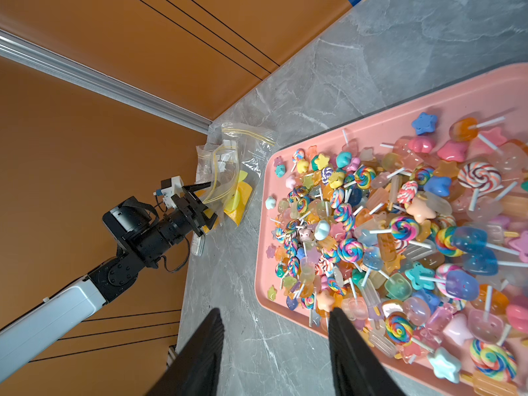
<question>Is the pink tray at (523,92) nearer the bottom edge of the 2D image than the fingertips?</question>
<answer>no</answer>
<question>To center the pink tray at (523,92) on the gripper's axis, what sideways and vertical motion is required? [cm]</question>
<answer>21.6 centimetres to the right / 7.4 centimetres up</answer>
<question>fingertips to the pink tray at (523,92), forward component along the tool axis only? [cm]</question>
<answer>15.0 centimetres</answer>
